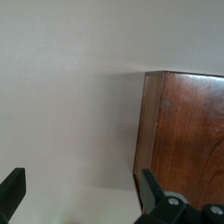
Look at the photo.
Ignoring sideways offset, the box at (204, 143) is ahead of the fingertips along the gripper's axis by 25.0 cm.
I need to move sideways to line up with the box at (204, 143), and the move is 24.4 cm right.
